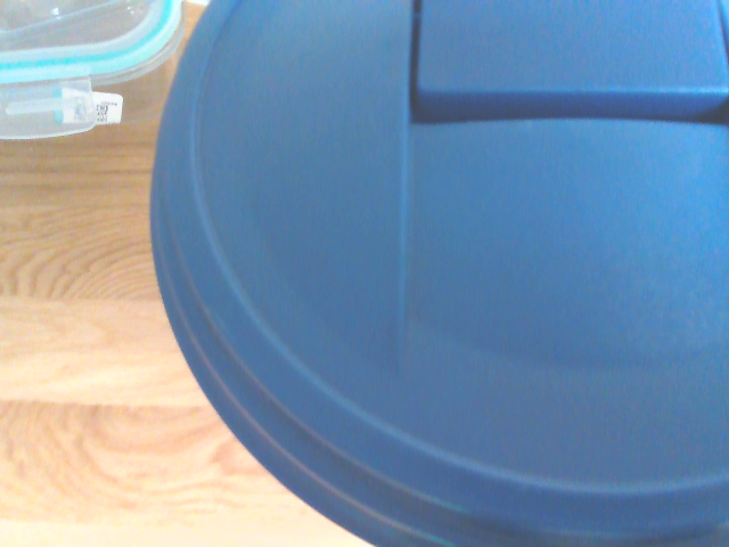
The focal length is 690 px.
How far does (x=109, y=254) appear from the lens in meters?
0.34

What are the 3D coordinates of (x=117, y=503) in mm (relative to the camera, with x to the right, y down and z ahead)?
(-103, 98, 290)

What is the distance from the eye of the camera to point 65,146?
1.195ft

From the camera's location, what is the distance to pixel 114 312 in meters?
0.33

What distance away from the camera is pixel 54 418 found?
0.999 feet

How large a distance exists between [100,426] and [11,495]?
0.04 metres

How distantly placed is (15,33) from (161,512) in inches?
8.70

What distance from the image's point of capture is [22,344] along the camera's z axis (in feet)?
1.04

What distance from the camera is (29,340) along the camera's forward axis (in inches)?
12.57

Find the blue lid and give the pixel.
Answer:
[457,284]

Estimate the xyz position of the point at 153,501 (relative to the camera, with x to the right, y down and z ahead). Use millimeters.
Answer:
(-89, 98, 291)

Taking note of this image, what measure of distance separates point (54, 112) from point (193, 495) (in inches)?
7.13

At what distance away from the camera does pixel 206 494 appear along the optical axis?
29.2cm

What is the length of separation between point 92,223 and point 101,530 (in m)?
0.14

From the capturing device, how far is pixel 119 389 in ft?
1.02
